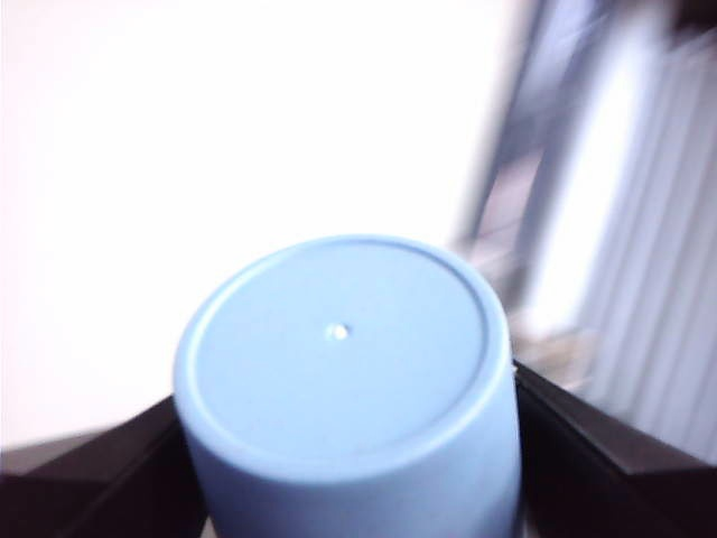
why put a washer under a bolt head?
It spreads the clamping load and protects the surface from damage.
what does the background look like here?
It's a bright, washed-out white area with blurry grey and dark shapes on the right.
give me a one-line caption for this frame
A light blue, round-ended object close to the camera between dark gripper parts.
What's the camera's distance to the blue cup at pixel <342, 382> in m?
In this image, the depth of the blue cup at pixel <342, 382> is roughly 0.083m.
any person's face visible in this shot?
No, none visible.
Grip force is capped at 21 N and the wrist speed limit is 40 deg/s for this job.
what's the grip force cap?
The grip force is capped at 21 N.
